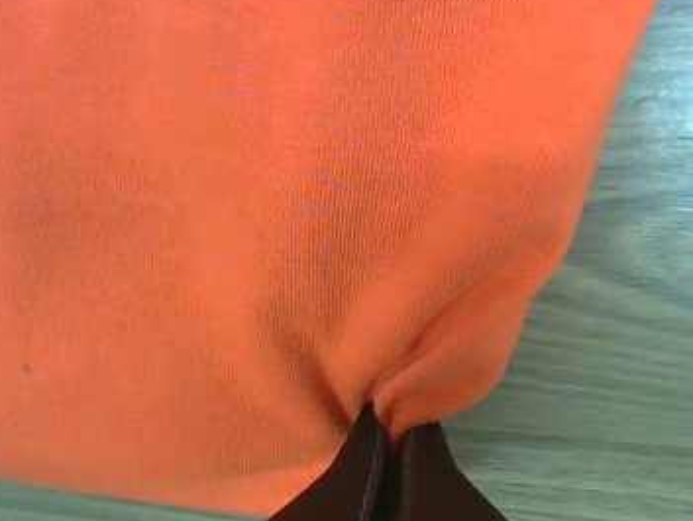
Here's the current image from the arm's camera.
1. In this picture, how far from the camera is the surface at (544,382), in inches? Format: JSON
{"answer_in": 5.4}
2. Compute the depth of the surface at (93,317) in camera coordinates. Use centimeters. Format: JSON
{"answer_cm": 14.6}
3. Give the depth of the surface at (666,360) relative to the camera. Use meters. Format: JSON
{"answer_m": 0.130}
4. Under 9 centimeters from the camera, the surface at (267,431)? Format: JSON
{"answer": false}
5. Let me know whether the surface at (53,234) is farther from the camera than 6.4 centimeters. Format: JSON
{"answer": true}
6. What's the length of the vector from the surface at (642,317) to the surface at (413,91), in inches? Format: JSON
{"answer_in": 2.2}
